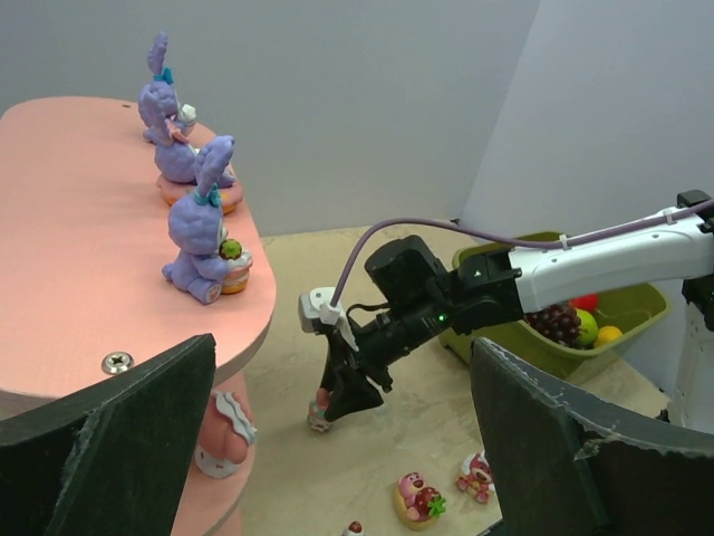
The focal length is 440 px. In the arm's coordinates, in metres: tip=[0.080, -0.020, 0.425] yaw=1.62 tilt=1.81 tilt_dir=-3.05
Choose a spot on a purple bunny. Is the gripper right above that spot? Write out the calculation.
Purple bunny: pixel (199, 270)
Where the gripper would land: (312, 460)
Gap right in the picture ≈ -0.073 m
Gap up in the picture ≈ 0.088 m
Picture right, in the arm's axes = (cos(yaw), sin(yaw)) = (cos(1.62), sin(1.62)) = (-0.049, 0.999)
Picture up, in the arm's axes = (-sin(yaw), cos(yaw)) = (-0.999, -0.049)
Move = gap right × picture right + gap up × picture up = -0.073 × (-0.049, 0.999) + 0.088 × (-0.999, -0.049) = (-0.084, -0.077) m
Target = tip + move = (0.080, -0.020) + (-0.084, -0.077) = (-0.004, -0.097) m
Length of the move = √((-0.084)² + (-0.077)²) = 0.114 m
Lined up (within 0.02 m)? 0.114 ≥ 0.02, so no
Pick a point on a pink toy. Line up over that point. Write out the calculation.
Pink toy: pixel (227, 434)
Where the gripper would land: (312, 460)
Gap right in the picture ≈ -0.052 m
Gap up in the picture ≈ 0.080 m
Picture right, in the arm's axes = (cos(yaw), sin(yaw)) = (cos(1.62), sin(1.62)) = (-0.049, 0.999)
Picture up, in the arm's axes = (-sin(yaw), cos(yaw)) = (-0.999, -0.049)
Move = gap right × picture right + gap up × picture up = -0.052 × (-0.049, 0.999) + 0.080 × (-0.999, -0.049) = (-0.077, -0.056) m
Target = tip + move = (0.080, -0.020) + (-0.077, -0.056) = (0.003, -0.076) m
Length of the move = √((-0.077)² + (-0.056)²) = 0.095 m
Lined up before the move (within 0.02 m)? 0.095 ≥ 0.02, so no
